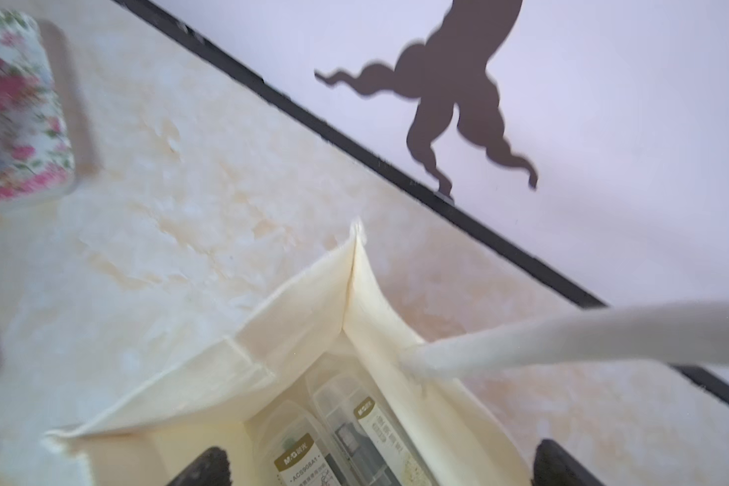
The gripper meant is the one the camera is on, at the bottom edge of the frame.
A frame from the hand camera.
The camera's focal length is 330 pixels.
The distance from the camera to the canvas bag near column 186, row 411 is 12.8 cm.
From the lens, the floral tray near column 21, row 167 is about 27.0 cm away.
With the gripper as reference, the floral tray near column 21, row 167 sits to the left.
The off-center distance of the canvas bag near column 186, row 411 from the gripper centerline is 7.6 cm left.
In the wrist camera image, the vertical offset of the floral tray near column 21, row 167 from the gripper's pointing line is 4.0 cm up.
